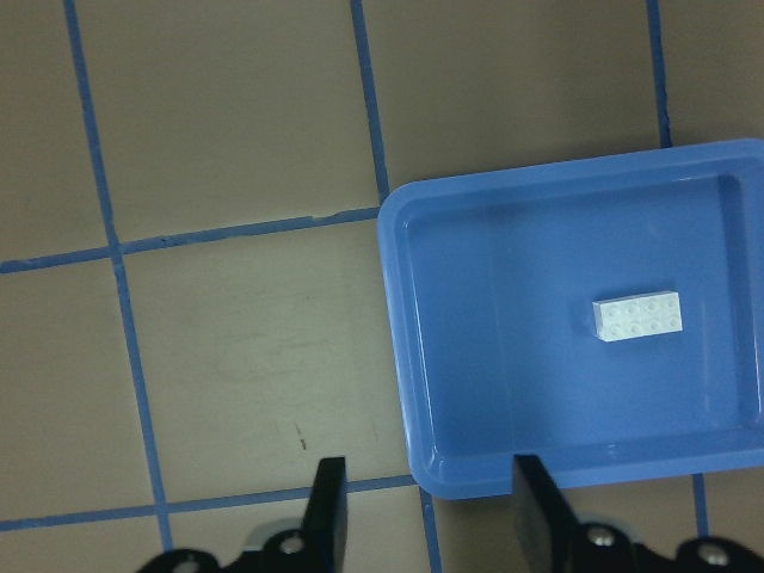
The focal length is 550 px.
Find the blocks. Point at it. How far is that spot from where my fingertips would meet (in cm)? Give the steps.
Where the fingertips would meet: at (428, 487), depth: about 16.0 cm
Blocks: at (638, 315), depth: about 45.4 cm
Forward = object depth - fingertip depth = 45.4 - 16.0 = 29.4 cm
Right of the fingertips: about 19.5 cm
Down from the fingertips: about -3.5 cm
Total distance = sqrt(forward^2 + right^2 + down^2) = sqrt(29.4^2 + 19.5^2 + (-3.5)^2) = 35.5 cm
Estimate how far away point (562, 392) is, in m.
0.483
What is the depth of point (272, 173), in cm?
47.7
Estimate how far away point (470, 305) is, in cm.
47.9
